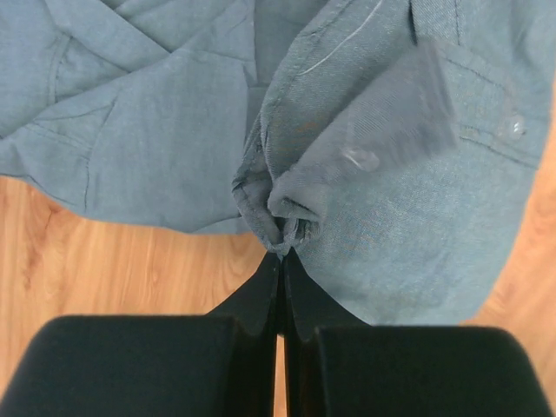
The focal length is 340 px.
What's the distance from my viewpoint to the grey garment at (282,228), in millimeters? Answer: 140 mm
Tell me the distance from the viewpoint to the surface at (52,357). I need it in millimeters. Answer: 31 mm
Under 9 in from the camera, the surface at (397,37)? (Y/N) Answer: Y
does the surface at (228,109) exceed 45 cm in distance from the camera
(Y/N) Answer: N
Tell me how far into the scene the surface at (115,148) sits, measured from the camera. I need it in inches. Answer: 10.2 in
